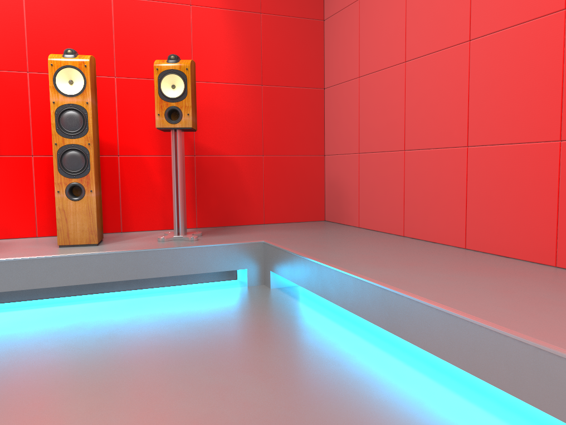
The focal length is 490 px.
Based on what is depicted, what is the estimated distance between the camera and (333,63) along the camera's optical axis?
3.58m

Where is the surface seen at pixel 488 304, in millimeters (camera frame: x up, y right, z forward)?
(-272, 605, 1457)

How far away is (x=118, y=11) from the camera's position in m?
3.13

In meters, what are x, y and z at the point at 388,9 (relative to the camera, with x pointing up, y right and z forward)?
(1.21, 0.62, 2.94)

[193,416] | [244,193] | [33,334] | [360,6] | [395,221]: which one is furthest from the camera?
[244,193]

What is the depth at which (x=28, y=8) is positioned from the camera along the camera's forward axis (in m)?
2.94

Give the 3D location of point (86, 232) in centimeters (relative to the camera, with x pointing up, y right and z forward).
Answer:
(-11, -106, 266)

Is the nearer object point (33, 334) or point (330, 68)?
point (33, 334)

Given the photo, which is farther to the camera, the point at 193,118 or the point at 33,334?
the point at 193,118

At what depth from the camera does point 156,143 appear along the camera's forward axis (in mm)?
3285

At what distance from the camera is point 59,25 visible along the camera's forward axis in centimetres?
301

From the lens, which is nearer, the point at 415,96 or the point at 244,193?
the point at 415,96

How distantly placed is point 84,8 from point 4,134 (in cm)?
91

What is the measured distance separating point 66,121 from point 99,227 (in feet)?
1.96

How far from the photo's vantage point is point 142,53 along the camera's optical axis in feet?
10.5

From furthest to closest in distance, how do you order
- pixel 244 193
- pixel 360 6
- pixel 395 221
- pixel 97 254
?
pixel 244 193 → pixel 360 6 → pixel 395 221 → pixel 97 254

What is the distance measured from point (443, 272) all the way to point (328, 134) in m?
1.99

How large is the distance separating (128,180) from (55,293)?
0.93 meters

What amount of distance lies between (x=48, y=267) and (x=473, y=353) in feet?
6.39

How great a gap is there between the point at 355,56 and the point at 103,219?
77.8 inches

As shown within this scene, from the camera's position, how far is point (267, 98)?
3.56 meters

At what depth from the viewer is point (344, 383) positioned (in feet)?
4.96

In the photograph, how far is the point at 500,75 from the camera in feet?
7.19
